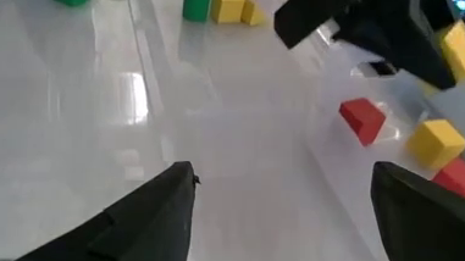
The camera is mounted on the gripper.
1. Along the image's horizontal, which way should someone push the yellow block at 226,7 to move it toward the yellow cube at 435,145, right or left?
Right.
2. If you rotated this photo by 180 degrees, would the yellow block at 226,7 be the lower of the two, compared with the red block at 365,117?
Yes.
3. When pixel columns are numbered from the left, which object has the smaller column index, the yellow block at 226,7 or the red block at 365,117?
The yellow block.
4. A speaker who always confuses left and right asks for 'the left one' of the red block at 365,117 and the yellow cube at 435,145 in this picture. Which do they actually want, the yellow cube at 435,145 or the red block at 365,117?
The yellow cube.
